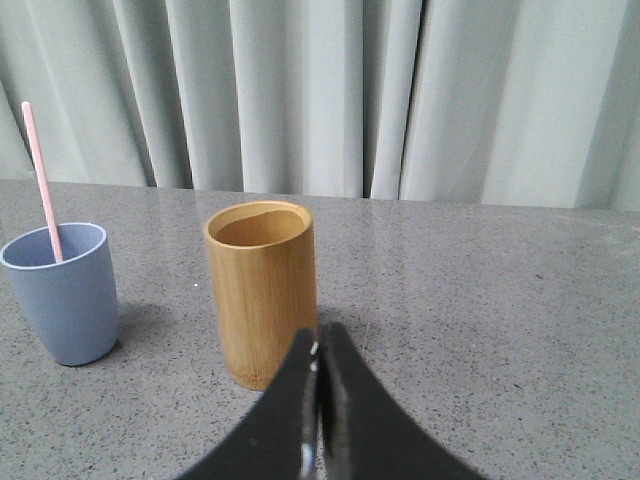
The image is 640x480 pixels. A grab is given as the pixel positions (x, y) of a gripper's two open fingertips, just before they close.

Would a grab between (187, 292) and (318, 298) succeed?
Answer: No

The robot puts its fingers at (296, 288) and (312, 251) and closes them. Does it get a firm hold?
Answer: No

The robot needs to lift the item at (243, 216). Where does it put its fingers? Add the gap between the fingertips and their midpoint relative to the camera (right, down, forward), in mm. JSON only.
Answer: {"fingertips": [[202, 264], [320, 252]], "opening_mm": 90, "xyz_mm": [-42, 23, 375]}

